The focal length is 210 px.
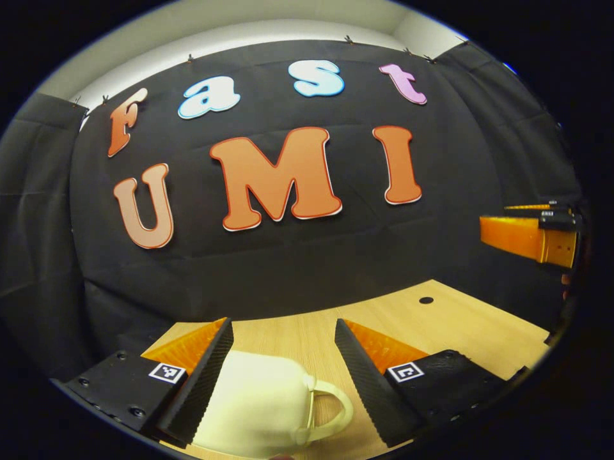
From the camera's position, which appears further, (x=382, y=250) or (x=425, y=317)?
(x=382, y=250)

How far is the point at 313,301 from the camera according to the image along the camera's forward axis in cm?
71.1

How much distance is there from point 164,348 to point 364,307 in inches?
27.48

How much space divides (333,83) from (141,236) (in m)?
1.005

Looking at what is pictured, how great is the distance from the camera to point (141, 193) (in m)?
0.574

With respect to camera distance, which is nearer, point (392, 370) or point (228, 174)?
point (392, 370)

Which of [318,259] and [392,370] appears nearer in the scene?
[392,370]

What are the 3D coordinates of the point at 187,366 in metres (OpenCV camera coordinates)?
(-0.056, 0.077, 0.066)

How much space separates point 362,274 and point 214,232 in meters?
0.548

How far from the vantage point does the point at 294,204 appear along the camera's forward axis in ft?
2.135

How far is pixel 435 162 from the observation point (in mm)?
673

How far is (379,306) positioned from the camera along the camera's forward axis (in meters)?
0.647

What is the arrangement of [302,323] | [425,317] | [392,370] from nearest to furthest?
[392,370]
[425,317]
[302,323]

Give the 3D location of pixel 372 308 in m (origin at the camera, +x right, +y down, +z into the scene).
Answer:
(0.236, 0.309, 0.642)

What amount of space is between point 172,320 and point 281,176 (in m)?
0.819

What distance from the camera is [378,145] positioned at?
2.146 feet

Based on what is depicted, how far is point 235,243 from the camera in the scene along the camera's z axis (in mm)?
649

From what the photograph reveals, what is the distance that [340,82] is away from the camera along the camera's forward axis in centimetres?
60.6

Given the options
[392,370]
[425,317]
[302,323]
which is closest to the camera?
[392,370]

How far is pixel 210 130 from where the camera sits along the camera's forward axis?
1.901 ft

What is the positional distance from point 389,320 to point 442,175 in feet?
2.157

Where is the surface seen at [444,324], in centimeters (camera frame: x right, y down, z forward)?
(39.8, 29.5, 42.1)

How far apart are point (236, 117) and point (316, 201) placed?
0.441 metres
